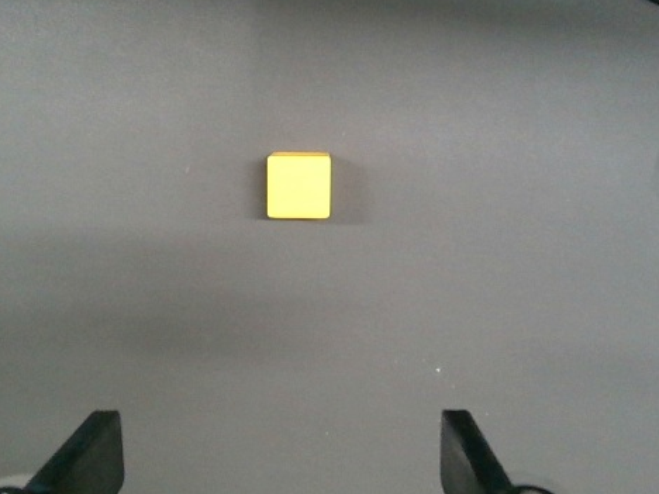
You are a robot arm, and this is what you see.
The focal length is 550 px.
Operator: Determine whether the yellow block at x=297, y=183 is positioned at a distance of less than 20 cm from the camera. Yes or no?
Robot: no
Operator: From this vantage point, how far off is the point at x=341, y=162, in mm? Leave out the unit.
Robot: 480
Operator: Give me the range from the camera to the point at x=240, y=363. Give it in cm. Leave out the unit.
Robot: 52.0
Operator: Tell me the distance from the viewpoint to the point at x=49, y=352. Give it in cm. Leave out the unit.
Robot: 51.3
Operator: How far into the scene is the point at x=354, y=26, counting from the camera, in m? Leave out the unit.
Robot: 0.455
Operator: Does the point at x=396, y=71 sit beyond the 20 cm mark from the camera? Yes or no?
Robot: yes
